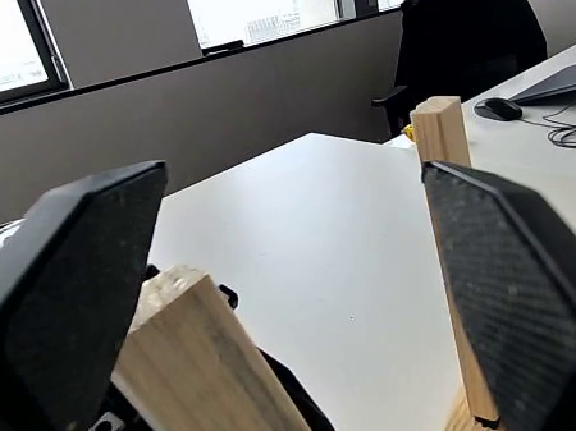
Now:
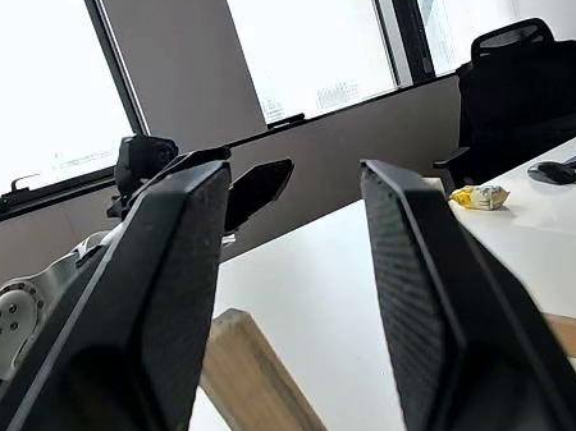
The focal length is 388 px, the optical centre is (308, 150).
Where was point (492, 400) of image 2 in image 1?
on the gripper
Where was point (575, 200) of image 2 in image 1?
[521, 135]
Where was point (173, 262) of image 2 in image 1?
on the gripper
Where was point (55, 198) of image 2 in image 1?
out of view
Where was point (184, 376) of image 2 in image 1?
on the gripper
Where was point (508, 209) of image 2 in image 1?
hidden
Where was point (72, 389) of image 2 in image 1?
on the gripper
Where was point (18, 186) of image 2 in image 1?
out of view
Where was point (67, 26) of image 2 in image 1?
out of view
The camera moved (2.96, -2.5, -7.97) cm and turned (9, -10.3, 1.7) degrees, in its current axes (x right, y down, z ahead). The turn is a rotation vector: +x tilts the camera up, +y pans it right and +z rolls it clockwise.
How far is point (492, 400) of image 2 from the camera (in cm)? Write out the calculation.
In image 1: it moves with the camera, so can't triangulate
Depth by eye ≈ 5.3 cm
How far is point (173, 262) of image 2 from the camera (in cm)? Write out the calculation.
In image 1: it moves with the camera, so can't triangulate
Depth by eye ≈ 6.3 cm
